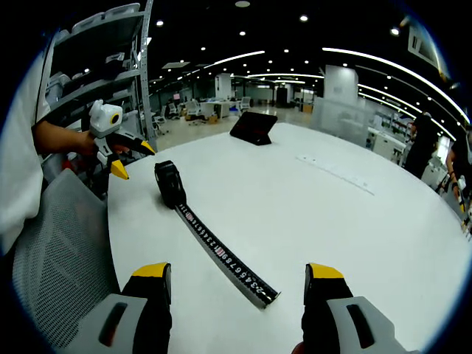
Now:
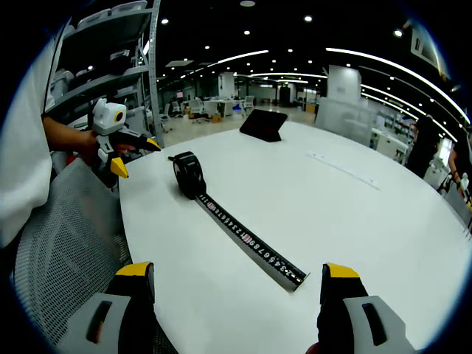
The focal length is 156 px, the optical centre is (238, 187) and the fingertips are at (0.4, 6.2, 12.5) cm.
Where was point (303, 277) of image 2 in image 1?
[274, 295]
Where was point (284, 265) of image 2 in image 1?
[255, 281]
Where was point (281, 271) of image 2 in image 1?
[251, 288]
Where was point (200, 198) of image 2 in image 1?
[179, 207]
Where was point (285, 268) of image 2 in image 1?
[255, 285]
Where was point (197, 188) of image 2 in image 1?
[177, 197]
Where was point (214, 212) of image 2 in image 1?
[192, 223]
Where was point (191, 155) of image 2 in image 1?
[170, 164]
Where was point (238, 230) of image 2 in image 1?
[212, 242]
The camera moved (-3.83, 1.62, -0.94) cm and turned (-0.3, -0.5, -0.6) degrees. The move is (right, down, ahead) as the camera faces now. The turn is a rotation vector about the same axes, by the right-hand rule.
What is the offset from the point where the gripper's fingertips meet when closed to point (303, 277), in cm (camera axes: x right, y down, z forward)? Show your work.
In image 1: (274, 295)
Lens distortion: too large to triangulate
Depth ~ 16.1 cm
Right of the camera ~ 8.1 cm
Down from the camera ~ 11.3 cm
From the fingertips = (right, down, depth) - fingertips = (8.1, 11.3, 16.1) - (0.4, 6.2, 12.5) = (7.7, 5.1, 3.6) cm
If I closed now, would that point be between the fingertips? no
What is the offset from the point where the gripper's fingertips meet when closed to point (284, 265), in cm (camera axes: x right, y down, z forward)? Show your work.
In image 1: (255, 281)
Lens distortion: too large to triangulate
Depth ~ 18.0 cm
Right of the camera ~ 6.0 cm
Down from the camera ~ 10.2 cm
From the fingertips = (right, down, depth) - fingertips = (6.0, 10.2, 18.0) - (0.4, 6.2, 12.5) = (5.6, 4.0, 5.5) cm
If I closed now, would that point be between the fingertips? no
